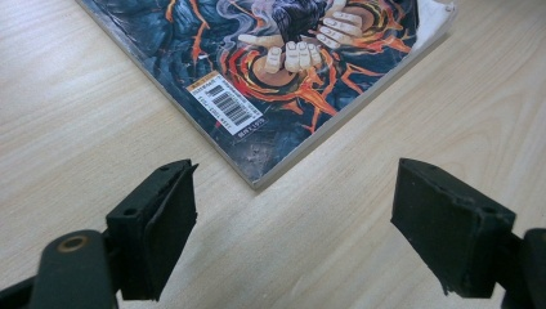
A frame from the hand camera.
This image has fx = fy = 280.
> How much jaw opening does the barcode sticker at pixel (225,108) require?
Maybe 19 millimetres.
